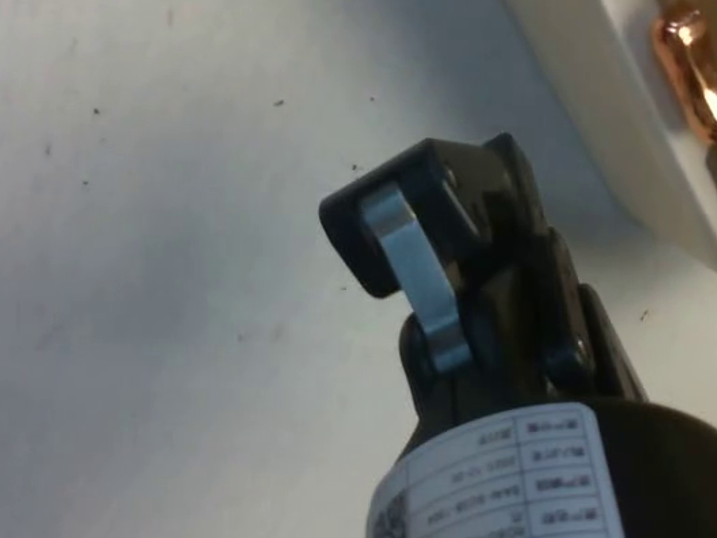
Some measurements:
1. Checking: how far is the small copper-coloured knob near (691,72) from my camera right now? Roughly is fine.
25 cm.
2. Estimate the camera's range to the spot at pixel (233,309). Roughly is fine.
39 cm.
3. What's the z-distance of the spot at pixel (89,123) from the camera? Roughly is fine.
35 cm.
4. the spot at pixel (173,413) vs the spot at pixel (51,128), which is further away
The spot at pixel (173,413).
